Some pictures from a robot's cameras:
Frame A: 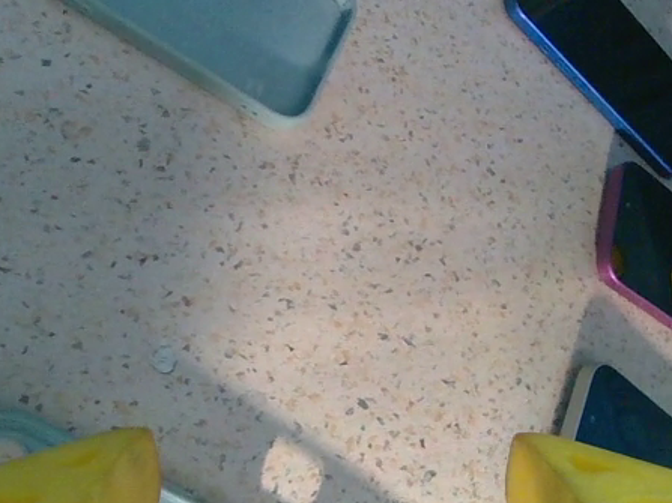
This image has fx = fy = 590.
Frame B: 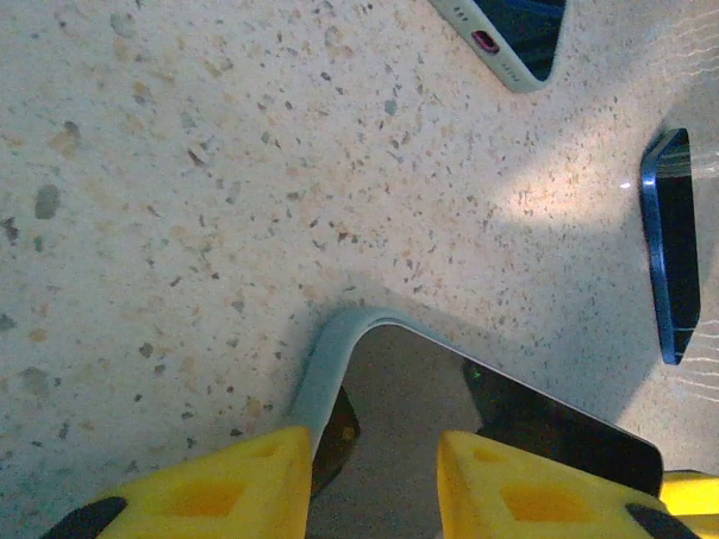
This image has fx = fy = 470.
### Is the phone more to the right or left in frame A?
Right

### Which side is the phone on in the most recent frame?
Right

